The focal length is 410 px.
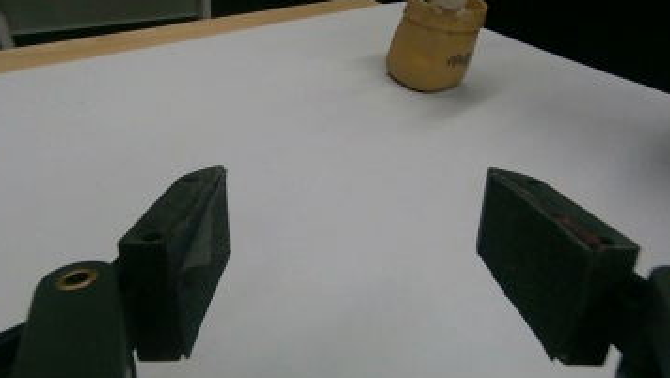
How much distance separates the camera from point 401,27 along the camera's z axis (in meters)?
0.376

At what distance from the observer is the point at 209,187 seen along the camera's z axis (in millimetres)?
87

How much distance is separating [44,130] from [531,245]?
29.8cm

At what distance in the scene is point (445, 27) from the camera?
353 millimetres

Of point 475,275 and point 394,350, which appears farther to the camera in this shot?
point 475,275

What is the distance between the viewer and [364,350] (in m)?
0.182

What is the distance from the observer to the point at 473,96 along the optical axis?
408mm

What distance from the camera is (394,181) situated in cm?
28.2

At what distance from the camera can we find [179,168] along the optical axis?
25.5 centimetres

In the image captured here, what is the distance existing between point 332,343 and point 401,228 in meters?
0.089

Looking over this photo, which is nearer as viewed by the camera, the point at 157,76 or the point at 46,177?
the point at 46,177

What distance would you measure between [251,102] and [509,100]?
0.837 ft

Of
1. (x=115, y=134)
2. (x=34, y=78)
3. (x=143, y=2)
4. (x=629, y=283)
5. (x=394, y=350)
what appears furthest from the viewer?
(x=143, y=2)

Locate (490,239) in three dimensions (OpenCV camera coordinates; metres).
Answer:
(0.037, 0.012, 0.101)

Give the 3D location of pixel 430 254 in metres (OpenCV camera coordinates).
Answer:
(0.053, 0.037, 0.234)

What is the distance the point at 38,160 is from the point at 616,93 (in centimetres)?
55.4

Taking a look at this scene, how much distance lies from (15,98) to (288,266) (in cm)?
24.8

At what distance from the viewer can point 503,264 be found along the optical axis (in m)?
0.095

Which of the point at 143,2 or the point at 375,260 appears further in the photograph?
the point at 143,2

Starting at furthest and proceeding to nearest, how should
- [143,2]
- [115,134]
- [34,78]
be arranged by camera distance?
[143,2] → [34,78] → [115,134]

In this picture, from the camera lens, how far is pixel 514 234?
0.294ft

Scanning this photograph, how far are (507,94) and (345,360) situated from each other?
0.343 m

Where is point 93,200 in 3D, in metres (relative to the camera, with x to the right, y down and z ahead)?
(-0.136, 0.006, 0.221)
